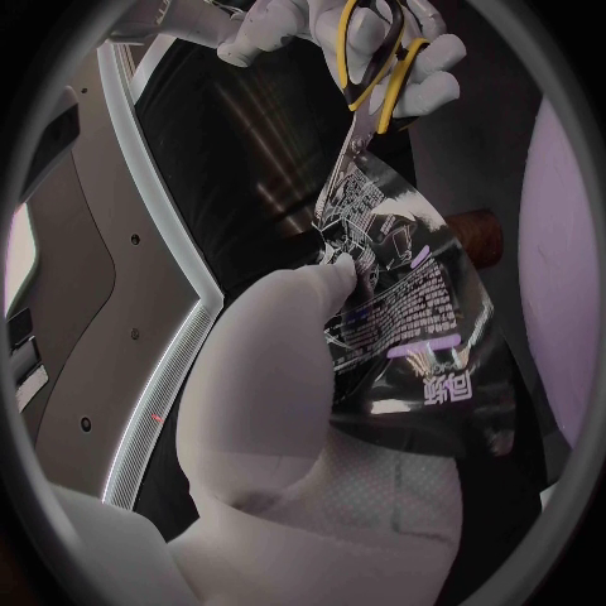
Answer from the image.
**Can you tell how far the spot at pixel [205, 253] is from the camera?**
About 1.40 metres.

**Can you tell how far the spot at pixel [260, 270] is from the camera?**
About 1.46 metres.

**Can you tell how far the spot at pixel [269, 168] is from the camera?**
About 0.99 metres.

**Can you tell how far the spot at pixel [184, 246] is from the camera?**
About 1.24 metres.

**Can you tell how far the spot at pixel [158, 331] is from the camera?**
About 0.99 metres.

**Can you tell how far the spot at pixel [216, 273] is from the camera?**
About 1.52 metres.

